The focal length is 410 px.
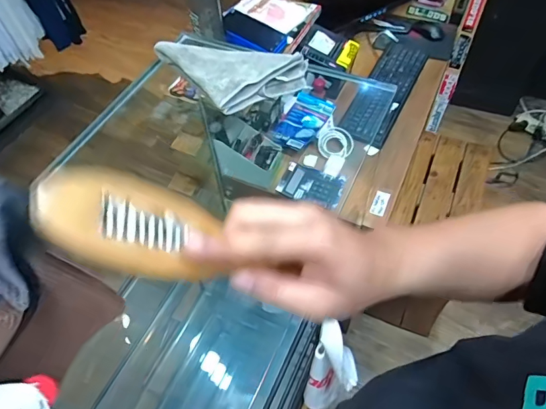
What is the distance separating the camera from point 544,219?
418 mm

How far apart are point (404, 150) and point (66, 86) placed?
2.09 m

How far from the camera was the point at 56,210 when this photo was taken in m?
0.20

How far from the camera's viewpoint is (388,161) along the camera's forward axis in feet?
3.80

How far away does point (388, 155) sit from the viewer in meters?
1.15

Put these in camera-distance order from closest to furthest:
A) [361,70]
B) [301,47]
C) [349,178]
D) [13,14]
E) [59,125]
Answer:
[349,178] → [301,47] → [361,70] → [13,14] → [59,125]

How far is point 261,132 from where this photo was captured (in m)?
1.06

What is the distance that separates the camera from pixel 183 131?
0.98m

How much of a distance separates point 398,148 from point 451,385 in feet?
3.09

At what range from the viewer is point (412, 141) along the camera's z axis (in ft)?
4.08

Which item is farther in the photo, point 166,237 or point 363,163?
point 363,163

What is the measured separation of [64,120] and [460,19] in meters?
2.15

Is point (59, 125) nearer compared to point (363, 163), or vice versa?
point (363, 163)

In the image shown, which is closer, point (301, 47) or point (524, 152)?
point (301, 47)

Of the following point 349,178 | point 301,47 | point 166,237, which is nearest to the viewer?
point 166,237

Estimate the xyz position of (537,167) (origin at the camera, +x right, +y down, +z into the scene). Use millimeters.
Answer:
(1369, -193, 2145)

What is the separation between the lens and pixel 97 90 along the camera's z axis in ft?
8.26

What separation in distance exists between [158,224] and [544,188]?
2.33m

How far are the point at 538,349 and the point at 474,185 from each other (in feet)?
4.16

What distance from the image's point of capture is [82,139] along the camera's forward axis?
2.064 ft

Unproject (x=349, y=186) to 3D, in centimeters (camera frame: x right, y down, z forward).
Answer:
(19.8, -4.8, 107.1)

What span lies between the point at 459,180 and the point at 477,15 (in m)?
0.59

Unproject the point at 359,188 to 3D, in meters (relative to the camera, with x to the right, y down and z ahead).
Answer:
(0.226, -0.041, 1.077)
